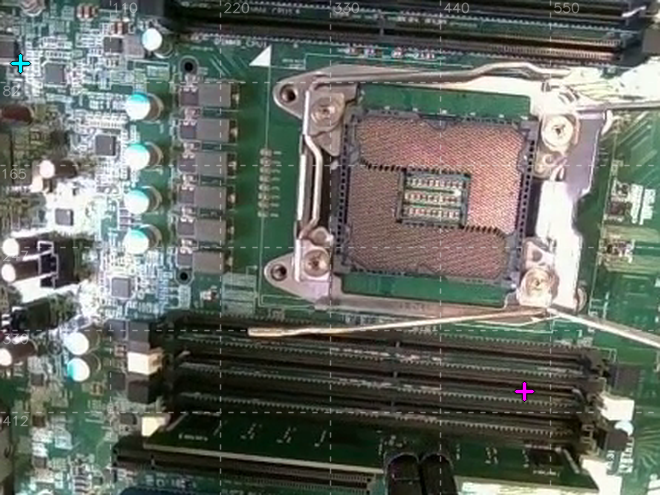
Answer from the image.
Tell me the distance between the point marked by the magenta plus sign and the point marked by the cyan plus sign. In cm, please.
roughly 19.2 cm
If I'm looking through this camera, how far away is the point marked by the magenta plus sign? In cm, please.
Somewhere near 18.8 cm.
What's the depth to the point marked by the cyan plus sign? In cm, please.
20.2 cm or so.
